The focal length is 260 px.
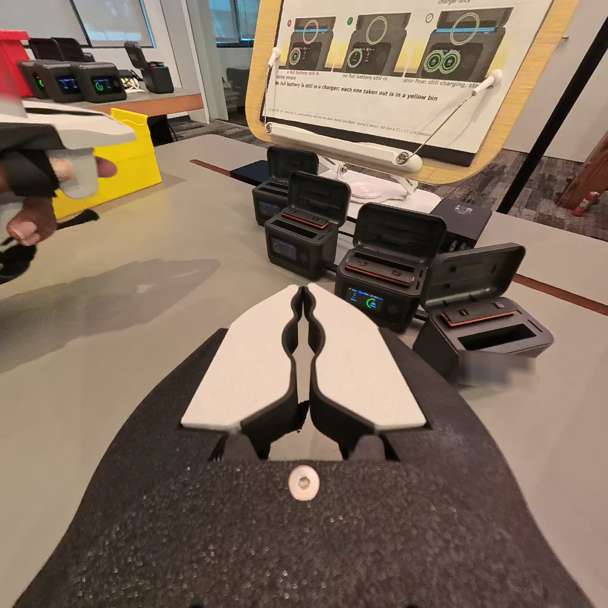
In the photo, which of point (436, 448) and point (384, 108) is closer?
point (436, 448)

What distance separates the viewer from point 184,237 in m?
0.35

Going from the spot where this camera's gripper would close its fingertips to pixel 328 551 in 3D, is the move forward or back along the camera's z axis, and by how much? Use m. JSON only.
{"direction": "back", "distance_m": 0.103}

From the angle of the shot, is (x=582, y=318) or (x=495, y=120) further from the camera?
(x=582, y=318)

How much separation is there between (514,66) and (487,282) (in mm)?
186

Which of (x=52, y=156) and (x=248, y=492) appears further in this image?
(x=52, y=156)

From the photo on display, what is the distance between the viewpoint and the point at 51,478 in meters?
0.16

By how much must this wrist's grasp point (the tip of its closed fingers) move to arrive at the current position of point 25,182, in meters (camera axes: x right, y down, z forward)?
(-0.189, -0.074, 0.029)

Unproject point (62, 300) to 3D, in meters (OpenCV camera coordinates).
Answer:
(-0.252, -0.003, 0.266)

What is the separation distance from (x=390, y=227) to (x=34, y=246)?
0.32 m

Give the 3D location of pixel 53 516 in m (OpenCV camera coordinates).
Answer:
(-0.143, 0.121, 0.146)

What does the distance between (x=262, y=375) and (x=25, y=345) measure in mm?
278

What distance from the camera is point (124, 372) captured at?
0.21 meters

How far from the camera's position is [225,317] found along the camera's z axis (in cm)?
25.1

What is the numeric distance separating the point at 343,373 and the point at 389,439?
0.071 ft

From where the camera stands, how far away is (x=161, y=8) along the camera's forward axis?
118.62 inches

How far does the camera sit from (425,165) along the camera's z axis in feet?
0.88

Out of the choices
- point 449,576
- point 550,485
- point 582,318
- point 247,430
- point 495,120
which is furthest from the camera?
point 582,318

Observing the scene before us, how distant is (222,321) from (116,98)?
0.65 metres

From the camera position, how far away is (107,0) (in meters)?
2.71

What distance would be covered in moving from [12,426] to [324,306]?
0.24 metres

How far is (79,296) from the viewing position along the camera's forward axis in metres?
0.27

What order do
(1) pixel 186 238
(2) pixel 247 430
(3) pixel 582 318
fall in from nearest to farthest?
(2) pixel 247 430 → (3) pixel 582 318 → (1) pixel 186 238

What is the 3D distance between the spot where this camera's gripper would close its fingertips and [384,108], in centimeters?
25.5

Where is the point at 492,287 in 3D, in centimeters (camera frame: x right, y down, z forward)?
(15.6, -1.4, 21.1)

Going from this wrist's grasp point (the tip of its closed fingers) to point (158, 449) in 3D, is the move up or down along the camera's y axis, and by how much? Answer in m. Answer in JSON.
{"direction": "down", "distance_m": 0.042}

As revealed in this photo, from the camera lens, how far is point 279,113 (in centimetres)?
34.4
